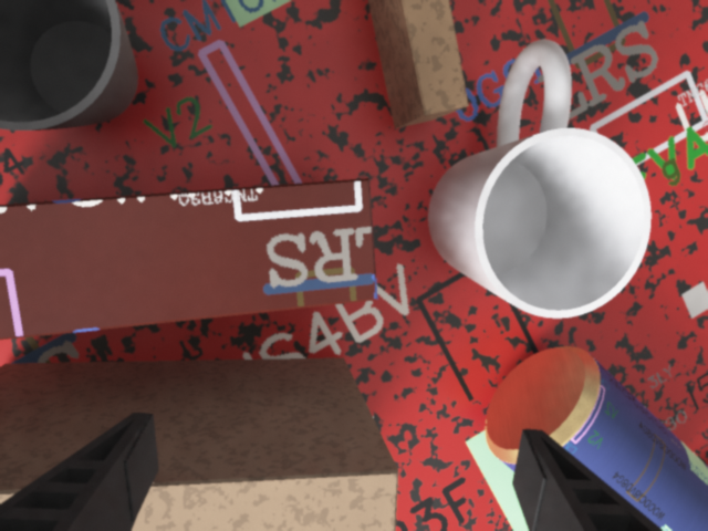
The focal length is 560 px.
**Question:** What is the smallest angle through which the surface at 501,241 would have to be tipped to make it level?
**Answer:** 0°

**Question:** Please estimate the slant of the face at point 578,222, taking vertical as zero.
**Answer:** 4°

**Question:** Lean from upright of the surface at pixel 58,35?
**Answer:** 90°

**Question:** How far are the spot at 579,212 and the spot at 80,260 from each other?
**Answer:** 0.21 m

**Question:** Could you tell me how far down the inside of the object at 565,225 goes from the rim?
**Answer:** 0.07 m

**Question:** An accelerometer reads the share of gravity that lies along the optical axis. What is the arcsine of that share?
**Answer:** 78°

